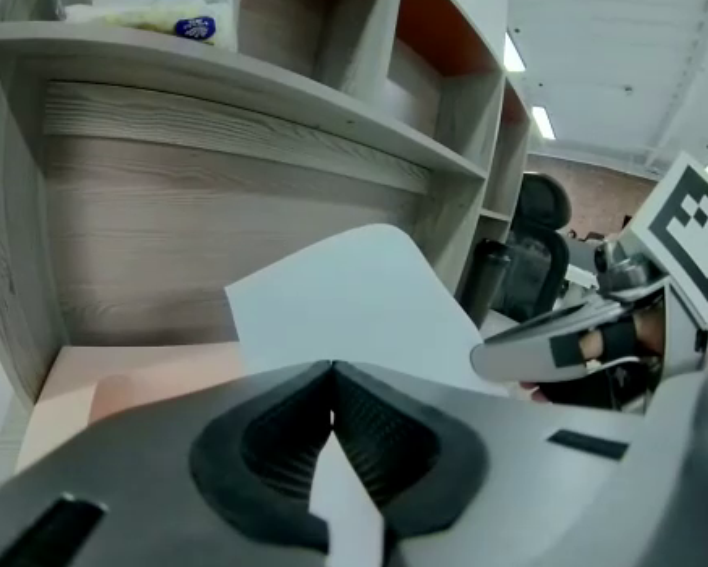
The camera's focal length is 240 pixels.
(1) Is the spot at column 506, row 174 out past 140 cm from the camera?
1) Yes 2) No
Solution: 2)
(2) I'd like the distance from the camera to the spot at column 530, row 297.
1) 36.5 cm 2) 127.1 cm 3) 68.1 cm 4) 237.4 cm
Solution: 3)
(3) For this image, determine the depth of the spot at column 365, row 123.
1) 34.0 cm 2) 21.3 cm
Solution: 2)
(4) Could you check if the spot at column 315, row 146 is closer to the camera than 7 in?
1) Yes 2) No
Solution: 2)
